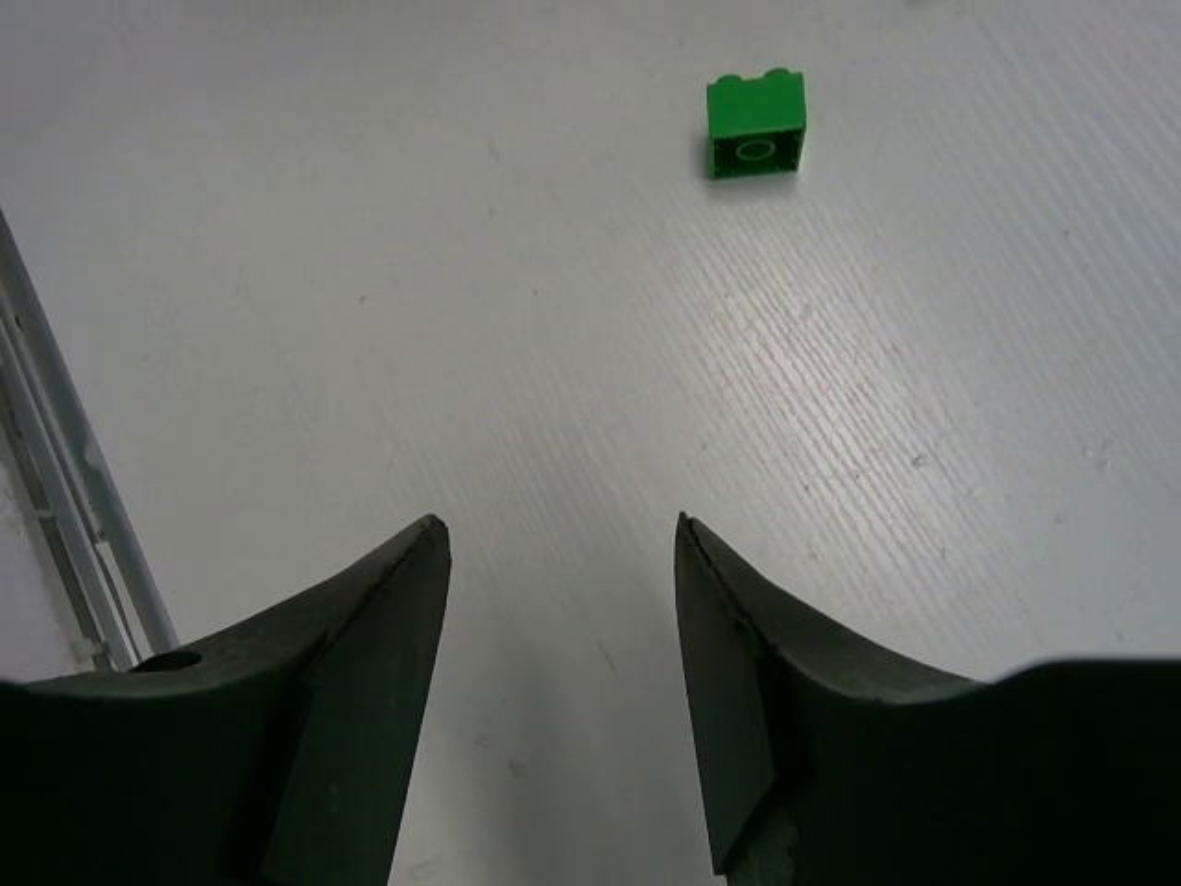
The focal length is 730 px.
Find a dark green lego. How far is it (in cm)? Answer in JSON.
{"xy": [757, 115], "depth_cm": 23.6}
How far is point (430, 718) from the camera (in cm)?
27.1
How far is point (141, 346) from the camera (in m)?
0.31
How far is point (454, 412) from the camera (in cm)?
27.9
